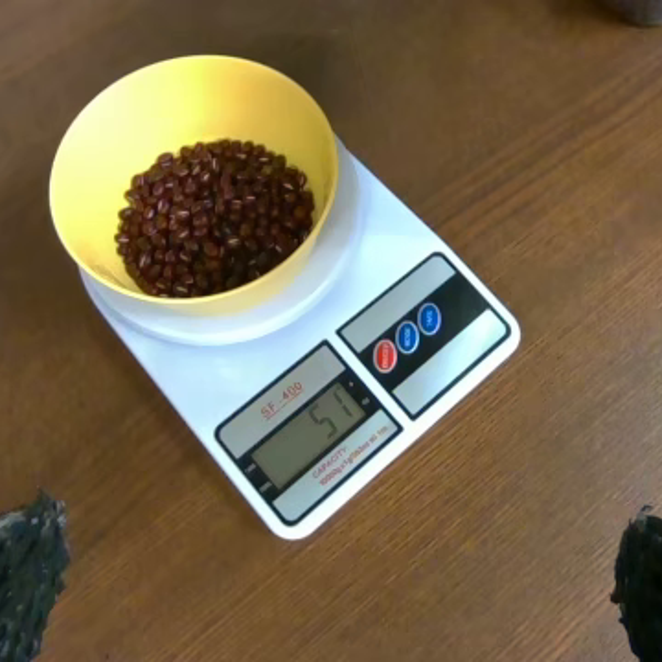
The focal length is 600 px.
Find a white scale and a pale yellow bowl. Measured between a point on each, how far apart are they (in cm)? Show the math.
White scale: at (315, 379), depth ≈ 27.9 cm
Pale yellow bowl: at (205, 98), depth ≈ 28.1 cm
Offset in the image plane ≈ 14.3 cm
Depth offset = 28.1 - 27.9 = 0.2 cm
Distance = √(offset in the image plane² + depth offset²) = √(14.3² + 0.2²) = 14.3 cm
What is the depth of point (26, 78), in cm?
37.6
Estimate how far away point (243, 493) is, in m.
0.265
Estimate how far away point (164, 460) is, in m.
0.288
